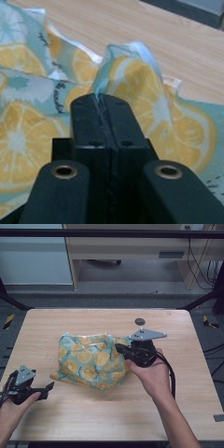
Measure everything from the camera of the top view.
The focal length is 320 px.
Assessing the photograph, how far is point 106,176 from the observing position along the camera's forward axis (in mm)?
81

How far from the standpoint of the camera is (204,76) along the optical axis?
0.416 m

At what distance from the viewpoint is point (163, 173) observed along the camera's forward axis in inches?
2.94

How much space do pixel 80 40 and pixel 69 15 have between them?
2.93 inches

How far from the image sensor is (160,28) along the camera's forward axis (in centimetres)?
48.8

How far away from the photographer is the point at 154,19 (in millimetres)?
504

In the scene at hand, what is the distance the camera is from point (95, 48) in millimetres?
452

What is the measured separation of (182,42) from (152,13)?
0.087 metres

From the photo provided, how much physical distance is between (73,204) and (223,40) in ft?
1.500

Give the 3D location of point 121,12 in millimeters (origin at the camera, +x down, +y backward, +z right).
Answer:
(-164, -520, 14)

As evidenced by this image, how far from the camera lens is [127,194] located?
8.2cm

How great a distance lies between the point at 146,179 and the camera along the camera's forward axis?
0.233 ft

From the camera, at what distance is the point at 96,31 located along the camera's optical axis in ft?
1.586

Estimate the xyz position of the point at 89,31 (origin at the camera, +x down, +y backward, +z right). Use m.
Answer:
(-0.125, -0.483, -0.036)

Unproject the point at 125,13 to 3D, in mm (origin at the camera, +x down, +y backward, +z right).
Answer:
(-160, -515, 21)

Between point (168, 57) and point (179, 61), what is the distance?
0.055ft

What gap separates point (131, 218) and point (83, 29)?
43.3 cm
